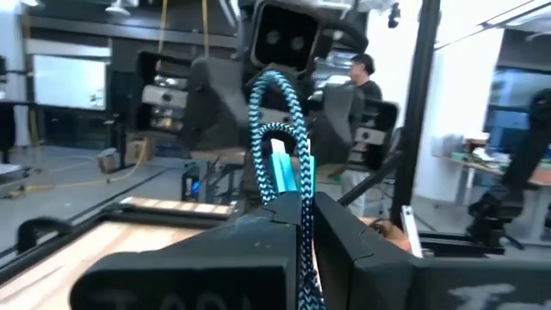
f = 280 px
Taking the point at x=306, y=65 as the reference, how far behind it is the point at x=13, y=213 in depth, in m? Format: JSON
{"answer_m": 2.32}

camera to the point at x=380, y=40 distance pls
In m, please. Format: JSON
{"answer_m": 3.85}

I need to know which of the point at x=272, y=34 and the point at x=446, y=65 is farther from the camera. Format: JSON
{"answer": "point at x=446, y=65"}

